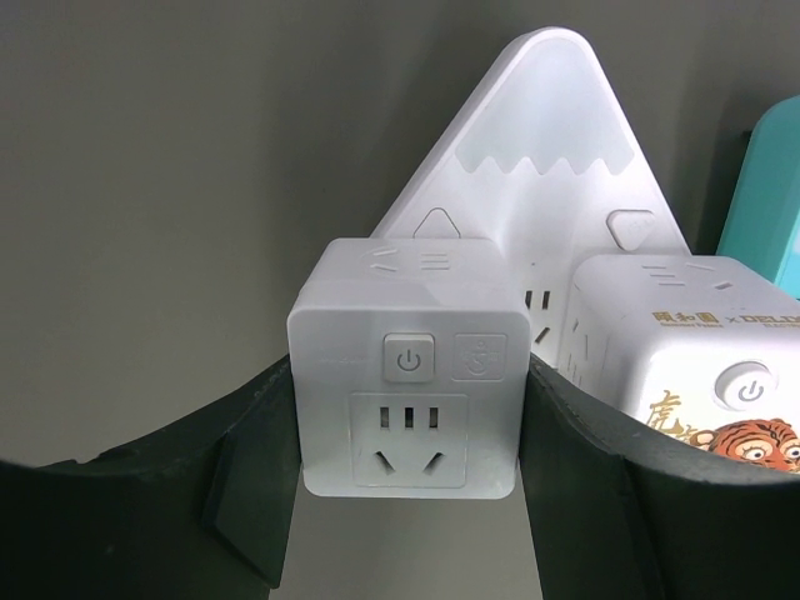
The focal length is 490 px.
Operator: If the camera faces along -z, as in OpenGL, which would have the larger z coordinate, the white triangular power strip at column 538, row 169 or the white cube socket at column 409, row 330?
Robot: The white cube socket.
Operator: If I exchange the positions of the white cube socket at column 409, row 330 and the white triangular power strip at column 538, row 169, which way does the white cube socket at column 409, row 330 travel in this photo, right or left?
Robot: Right.
Operator: If you reflected this image in a mirror held along its bottom edge, would the reflection show the white triangular power strip at column 538, row 169 to the right or left of the white cube socket at column 409, row 330?
Robot: Right.
